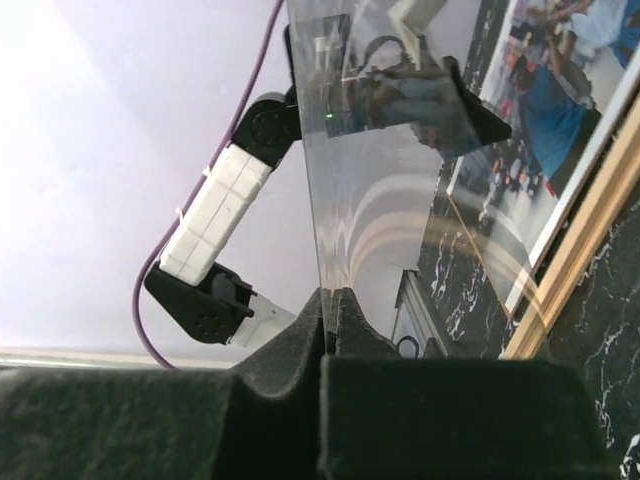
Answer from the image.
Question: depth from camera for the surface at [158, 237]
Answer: 35.0 inches

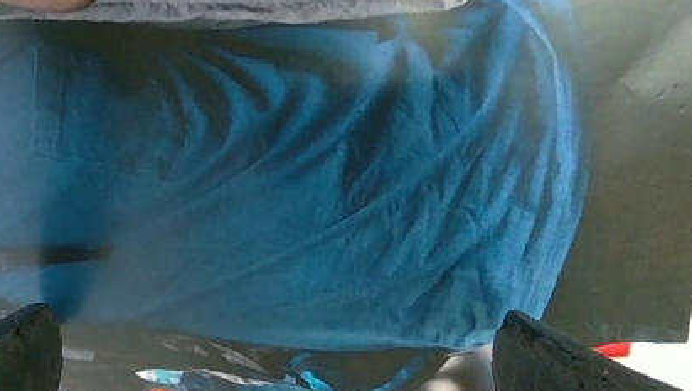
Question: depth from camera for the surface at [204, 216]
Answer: 5.4 inches

